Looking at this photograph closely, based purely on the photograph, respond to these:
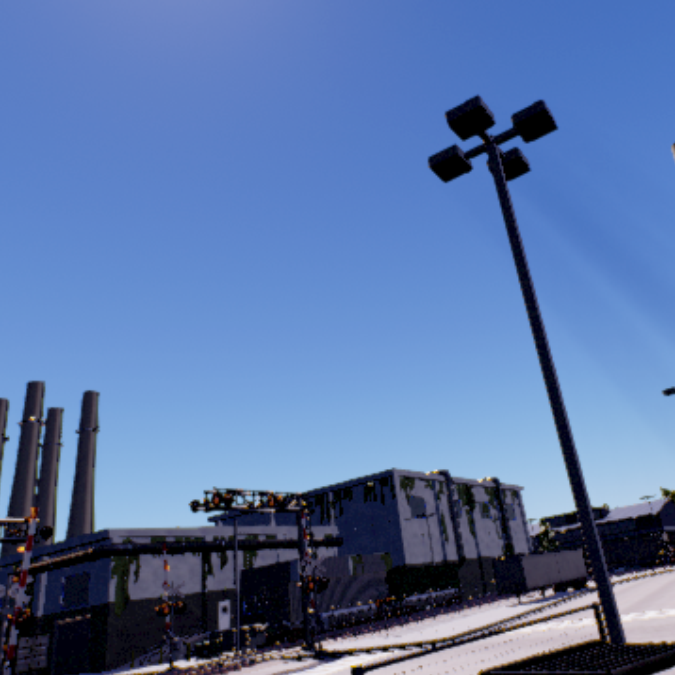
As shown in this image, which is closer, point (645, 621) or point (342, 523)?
point (645, 621)

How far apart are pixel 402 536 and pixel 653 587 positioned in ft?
99.3

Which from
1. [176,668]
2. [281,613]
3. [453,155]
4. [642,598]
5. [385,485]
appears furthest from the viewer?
[385,485]

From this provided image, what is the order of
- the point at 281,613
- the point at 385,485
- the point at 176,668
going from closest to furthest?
the point at 176,668, the point at 281,613, the point at 385,485

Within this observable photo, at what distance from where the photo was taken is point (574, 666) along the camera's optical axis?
2.84 metres

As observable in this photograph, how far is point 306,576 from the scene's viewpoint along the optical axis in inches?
1475

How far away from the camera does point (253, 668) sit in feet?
111

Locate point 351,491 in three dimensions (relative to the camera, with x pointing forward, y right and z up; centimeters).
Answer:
(7740, 240, -1909)

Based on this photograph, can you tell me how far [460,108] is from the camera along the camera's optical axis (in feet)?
33.5

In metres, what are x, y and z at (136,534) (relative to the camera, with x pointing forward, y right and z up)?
(55.93, -16.91, -16.90)

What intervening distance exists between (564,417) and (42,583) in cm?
6201

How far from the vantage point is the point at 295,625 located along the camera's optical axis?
43.8 meters

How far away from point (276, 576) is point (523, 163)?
56.6 m

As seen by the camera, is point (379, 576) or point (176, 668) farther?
point (379, 576)

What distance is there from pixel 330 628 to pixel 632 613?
103 feet

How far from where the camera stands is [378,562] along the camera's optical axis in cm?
6936

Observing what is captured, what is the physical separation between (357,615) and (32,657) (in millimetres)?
23333

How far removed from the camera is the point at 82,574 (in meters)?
56.9

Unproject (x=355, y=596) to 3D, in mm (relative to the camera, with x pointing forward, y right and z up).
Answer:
(49707, 1855, -20636)

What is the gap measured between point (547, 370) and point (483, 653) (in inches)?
752

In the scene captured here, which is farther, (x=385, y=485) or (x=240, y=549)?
(x=385, y=485)

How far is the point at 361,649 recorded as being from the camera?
32.5 metres

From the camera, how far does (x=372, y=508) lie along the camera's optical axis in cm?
7490
